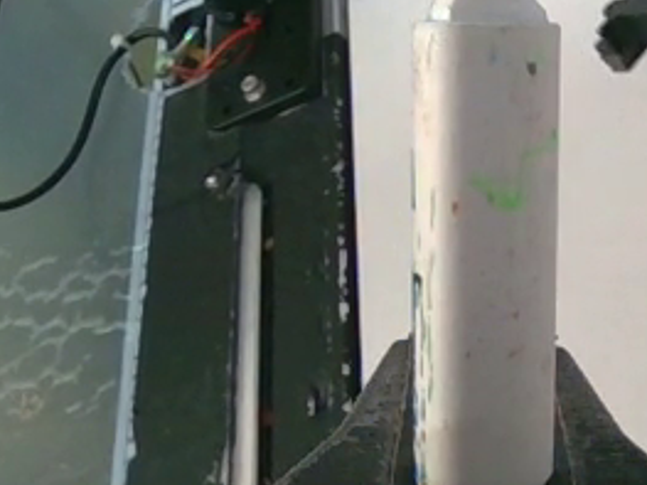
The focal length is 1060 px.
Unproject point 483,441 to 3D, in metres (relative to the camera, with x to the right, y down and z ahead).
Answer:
(0.013, 0.017, 0.087)

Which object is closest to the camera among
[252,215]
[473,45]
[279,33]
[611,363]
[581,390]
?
[473,45]

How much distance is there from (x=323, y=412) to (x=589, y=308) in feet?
0.41

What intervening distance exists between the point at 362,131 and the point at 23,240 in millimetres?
225

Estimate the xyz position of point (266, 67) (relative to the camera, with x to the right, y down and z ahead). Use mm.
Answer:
(-28, -96, 597)

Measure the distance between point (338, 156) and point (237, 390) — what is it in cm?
12.7

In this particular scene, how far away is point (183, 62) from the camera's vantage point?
2.101 feet

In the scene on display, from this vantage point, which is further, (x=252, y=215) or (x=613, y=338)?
(x=252, y=215)

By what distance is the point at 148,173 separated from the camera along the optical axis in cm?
61.2

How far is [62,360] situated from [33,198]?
5.09 inches

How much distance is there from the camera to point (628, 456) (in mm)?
98

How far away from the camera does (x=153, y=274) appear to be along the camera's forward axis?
1.860ft

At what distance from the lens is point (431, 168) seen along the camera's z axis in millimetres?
86

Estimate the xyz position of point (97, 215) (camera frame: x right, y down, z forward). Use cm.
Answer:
(-12.2, -1.5, 62.0)

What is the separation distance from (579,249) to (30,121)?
0.41m

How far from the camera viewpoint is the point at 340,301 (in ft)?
1.61

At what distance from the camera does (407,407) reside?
11.4 cm

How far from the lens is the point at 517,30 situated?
3.26 inches

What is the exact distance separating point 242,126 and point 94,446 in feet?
0.60

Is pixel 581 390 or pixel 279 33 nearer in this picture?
pixel 581 390

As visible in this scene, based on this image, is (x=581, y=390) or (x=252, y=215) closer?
(x=581, y=390)

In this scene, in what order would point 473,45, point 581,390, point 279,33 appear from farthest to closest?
point 279,33
point 581,390
point 473,45

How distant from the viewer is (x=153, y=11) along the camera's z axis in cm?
69.5
